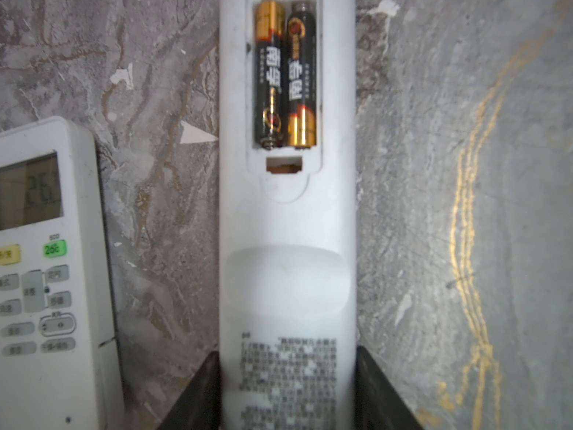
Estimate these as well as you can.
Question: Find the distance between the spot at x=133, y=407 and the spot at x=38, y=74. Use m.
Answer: Close to 0.167 m.

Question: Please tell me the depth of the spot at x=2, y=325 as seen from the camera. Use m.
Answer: 0.107 m or so.

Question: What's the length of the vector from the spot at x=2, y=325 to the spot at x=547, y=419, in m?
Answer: 0.219 m or so.

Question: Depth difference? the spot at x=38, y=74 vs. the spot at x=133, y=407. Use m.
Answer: The spot at x=38, y=74 sits 0.021 m further back.

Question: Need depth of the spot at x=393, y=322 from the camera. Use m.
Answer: 0.094 m.

